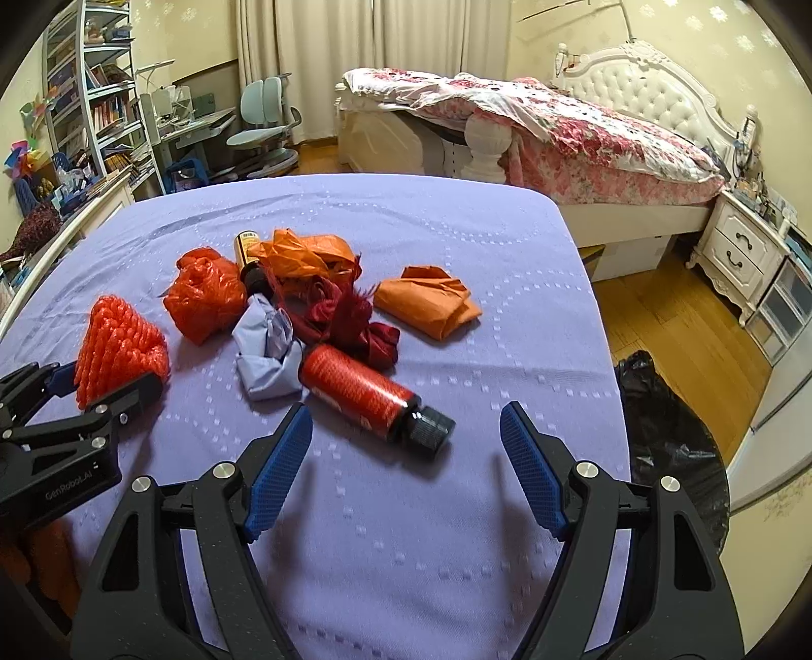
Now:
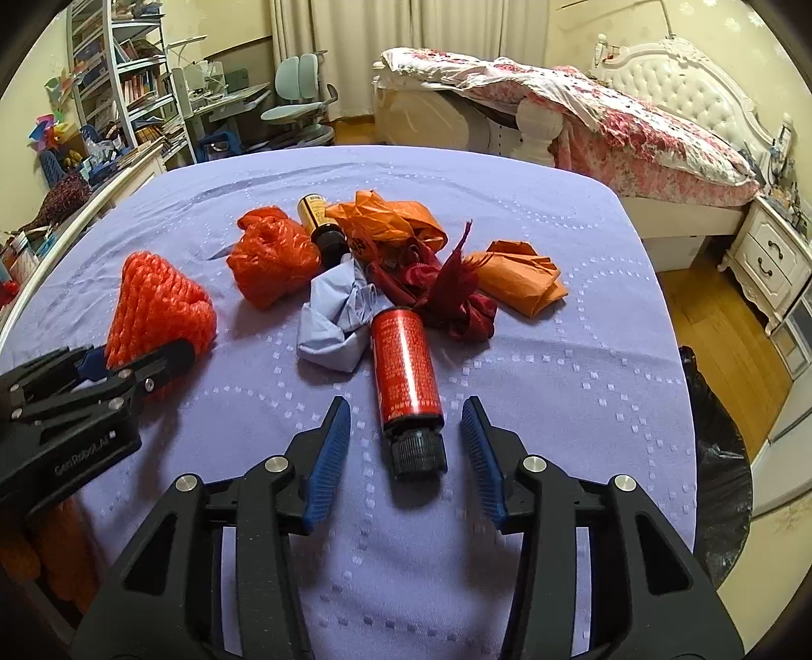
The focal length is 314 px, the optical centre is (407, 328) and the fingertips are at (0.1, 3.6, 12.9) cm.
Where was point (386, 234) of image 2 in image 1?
[298, 271]
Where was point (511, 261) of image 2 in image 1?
[419, 286]
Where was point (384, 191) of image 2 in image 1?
[316, 223]
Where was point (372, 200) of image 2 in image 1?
[286, 238]
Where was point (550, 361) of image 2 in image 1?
[457, 383]
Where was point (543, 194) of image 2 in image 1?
[474, 212]
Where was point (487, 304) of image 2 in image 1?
[390, 332]
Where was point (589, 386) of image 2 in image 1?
[499, 407]
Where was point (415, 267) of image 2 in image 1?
[320, 303]
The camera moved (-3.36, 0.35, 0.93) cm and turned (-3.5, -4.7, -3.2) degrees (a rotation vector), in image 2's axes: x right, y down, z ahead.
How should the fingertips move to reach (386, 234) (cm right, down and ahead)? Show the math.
Match in image 1: (298, 271)
Lens distortion: too large to triangulate
Depth by eye: about 15.8 cm
Right of the camera: about -1.1 cm
Down from the camera: about -4.9 cm
Offset = (right, down, depth) - fingertips = (-1.1, -4.9, 15.8) - (0.1, 3.6, 12.9) = (-1.2, -8.5, 2.9) cm
Would the fingertips close on that exact spot? no
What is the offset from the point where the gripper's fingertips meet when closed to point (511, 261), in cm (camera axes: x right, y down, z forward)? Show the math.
Match in image 1: (419, 286)
Lens distortion: too large to triangulate
Depth by eye: about 16.0 cm
Right of the camera: about 5.6 cm
Down from the camera: about -3.6 cm
Offset = (right, down, depth) - fingertips = (5.6, -3.6, 16.0) - (0.1, 3.6, 12.9) = (5.5, -7.2, 3.1) cm
Would the fingertips close on that exact spot? no
